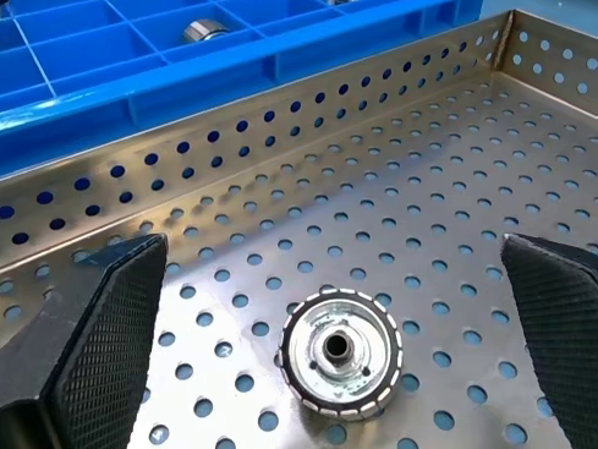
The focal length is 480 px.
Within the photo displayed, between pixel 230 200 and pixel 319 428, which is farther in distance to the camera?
pixel 230 200

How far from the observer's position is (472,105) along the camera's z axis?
0.291 meters

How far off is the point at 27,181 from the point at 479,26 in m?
0.261

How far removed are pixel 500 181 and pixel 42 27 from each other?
0.965 ft

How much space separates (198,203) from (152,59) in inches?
3.50

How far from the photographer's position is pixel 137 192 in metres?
0.215

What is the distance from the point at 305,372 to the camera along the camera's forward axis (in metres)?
0.146

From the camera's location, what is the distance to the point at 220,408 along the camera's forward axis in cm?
15.7

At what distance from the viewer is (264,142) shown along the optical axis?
242mm

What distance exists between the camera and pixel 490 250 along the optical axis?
0.208 m

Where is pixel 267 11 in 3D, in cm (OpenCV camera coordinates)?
(-2.2, -15.0, 32.9)

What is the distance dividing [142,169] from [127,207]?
0.020 m

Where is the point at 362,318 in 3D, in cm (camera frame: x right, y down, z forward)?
(1.9, 2.8, 14.8)

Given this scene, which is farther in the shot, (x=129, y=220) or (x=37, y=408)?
(x=129, y=220)

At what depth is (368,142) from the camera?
0.865 feet

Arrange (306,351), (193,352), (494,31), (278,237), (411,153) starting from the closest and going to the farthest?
1. (306,351)
2. (193,352)
3. (278,237)
4. (411,153)
5. (494,31)

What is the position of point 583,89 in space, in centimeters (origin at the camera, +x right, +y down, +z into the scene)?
(16.7, -7.9, 28.4)

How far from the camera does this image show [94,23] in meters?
0.313

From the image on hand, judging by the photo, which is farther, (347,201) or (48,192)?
(347,201)

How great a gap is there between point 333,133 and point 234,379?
15.2cm

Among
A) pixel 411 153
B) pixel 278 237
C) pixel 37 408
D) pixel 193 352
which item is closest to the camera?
pixel 37 408

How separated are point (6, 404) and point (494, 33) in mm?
326

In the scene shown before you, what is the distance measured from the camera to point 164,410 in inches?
6.15
